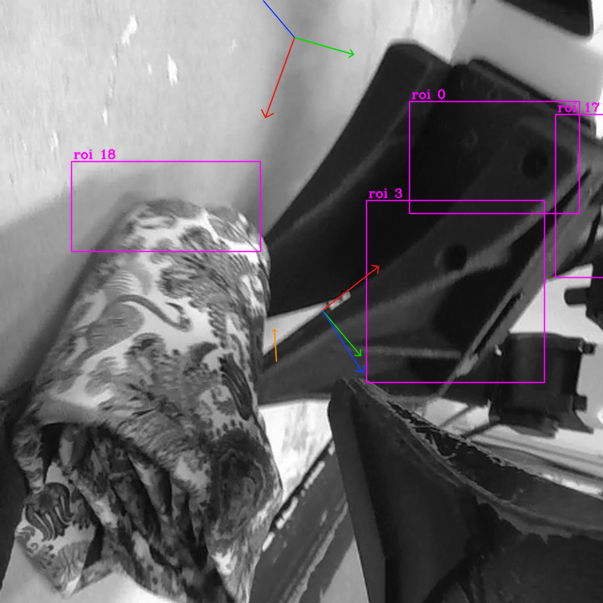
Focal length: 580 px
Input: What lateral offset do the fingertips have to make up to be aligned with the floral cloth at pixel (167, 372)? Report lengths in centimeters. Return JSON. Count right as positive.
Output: {"right_cm": -0.6}
